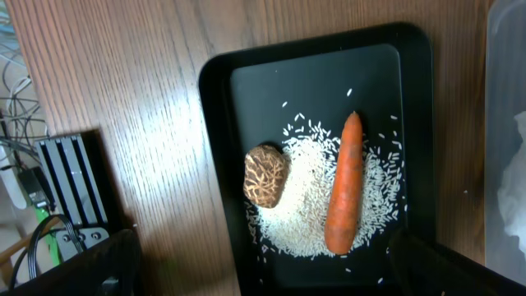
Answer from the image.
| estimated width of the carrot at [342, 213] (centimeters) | 2.5 |
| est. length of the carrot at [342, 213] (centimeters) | 13.2 |
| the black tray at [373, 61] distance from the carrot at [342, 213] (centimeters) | 14.1 |
